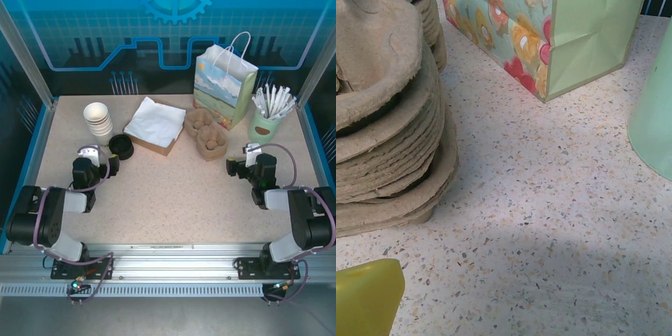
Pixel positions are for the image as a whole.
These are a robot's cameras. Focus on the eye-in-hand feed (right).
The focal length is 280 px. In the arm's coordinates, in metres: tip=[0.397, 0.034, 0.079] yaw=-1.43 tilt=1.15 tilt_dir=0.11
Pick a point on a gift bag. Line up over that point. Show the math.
Gift bag: pixel (588, 35)
Spot straight below the gripper: (530, 316)
Offset right in the picture ≈ 0.046 m
Offset up in the picture ≈ 0.199 m
Picture right, in the arm's axes = (cos(yaw), sin(yaw)) = (cos(-1.43), sin(-1.43)) = (0.140, -0.990)
Picture up, in the arm's axes = (-sin(yaw), cos(yaw)) = (0.990, 0.140)
Move = offset right × picture right + offset up × picture up = 0.046 × (0.140, -0.990) + 0.199 × (0.990, 0.140) = (0.203, -0.018) m
Goal = tip + move = (0.397, 0.034) + (0.203, -0.018) = (0.600, 0.016) m
Length of the move = √(0.203² + (-0.018)²) = 0.204 m
Lined up to begin with (within 0.02 m)? 0.204 ≥ 0.02, so no
